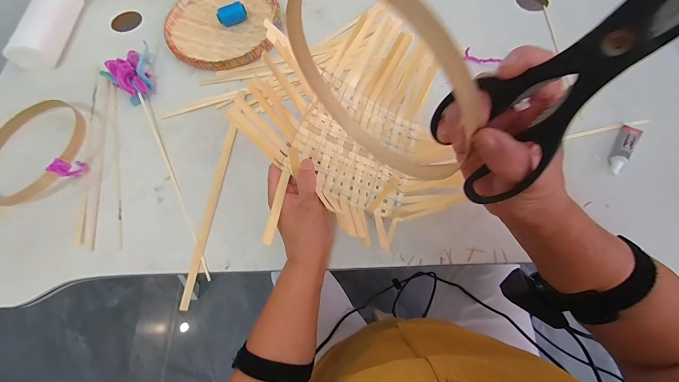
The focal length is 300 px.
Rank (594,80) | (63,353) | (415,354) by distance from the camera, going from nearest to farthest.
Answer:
(594,80)
(415,354)
(63,353)

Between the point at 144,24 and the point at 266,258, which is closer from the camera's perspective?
the point at 266,258

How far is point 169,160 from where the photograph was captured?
0.460m

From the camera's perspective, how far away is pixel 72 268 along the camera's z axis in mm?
395

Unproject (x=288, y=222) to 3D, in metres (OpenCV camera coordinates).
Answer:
(-0.056, 0.035, 0.330)

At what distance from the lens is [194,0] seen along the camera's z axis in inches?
23.15

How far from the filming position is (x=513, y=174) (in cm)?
19.2

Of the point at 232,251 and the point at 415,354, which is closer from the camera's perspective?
the point at 415,354

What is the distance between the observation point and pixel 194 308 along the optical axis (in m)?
1.047

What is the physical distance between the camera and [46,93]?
512mm

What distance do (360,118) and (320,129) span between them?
0.064m

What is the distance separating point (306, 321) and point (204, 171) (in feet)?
0.883

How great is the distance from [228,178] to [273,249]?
131 mm

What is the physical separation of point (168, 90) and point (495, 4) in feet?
2.091

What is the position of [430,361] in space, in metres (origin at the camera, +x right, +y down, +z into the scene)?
(0.090, 0.169, 0.293)

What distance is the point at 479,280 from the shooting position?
0.596 meters

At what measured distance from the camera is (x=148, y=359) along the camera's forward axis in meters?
0.991

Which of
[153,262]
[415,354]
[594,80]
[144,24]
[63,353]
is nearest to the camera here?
[594,80]

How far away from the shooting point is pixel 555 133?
17.5 centimetres

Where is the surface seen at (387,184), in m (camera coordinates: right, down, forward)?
(0.066, -0.009, 0.411)

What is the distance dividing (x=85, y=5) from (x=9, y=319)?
1.135 metres

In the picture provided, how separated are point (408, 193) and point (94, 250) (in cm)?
43.8

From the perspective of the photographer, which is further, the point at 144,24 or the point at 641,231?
the point at 144,24
